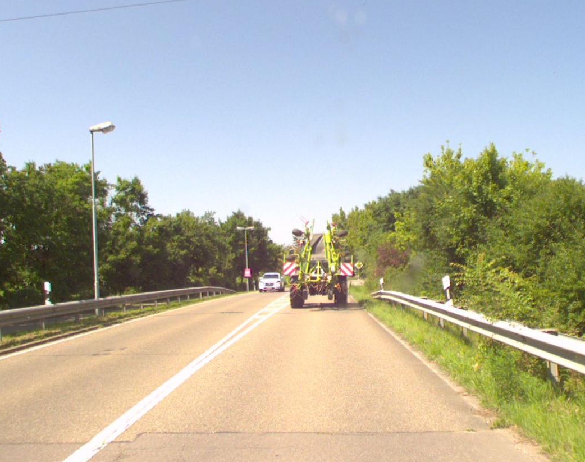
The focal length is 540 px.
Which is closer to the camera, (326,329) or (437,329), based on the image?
(437,329)

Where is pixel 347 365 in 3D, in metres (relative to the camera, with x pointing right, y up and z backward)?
(0.83, -2.02, -8.10)

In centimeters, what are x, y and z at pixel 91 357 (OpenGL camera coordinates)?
(-344, -216, -930)

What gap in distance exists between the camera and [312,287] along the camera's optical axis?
65.1ft

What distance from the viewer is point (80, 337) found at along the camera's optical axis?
12.5m

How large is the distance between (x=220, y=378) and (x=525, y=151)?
60.2 feet

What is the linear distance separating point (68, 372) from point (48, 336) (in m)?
4.75

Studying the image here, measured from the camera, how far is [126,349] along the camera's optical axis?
33.5 feet

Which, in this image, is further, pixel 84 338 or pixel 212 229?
pixel 212 229

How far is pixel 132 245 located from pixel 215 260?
24.8 meters

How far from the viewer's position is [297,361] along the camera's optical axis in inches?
332

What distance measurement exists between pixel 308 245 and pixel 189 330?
8.35 metres

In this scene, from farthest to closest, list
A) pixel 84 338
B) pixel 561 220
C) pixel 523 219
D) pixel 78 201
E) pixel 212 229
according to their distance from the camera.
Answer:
1. pixel 212 229
2. pixel 78 201
3. pixel 84 338
4. pixel 523 219
5. pixel 561 220

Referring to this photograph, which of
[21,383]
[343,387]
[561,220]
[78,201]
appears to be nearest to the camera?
[343,387]

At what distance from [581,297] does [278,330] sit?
6.83m

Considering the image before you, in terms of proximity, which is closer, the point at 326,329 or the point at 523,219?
the point at 523,219

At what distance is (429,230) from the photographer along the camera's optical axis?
61.2 ft

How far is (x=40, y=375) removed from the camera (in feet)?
25.0

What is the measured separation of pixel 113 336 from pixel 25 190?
11.8 metres

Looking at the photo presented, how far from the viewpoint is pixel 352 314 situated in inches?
727

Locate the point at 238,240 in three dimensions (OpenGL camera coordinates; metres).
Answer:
(-7.05, -1.37, -71.22)

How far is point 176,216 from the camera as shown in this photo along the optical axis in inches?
2210

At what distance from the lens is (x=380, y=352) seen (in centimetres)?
935
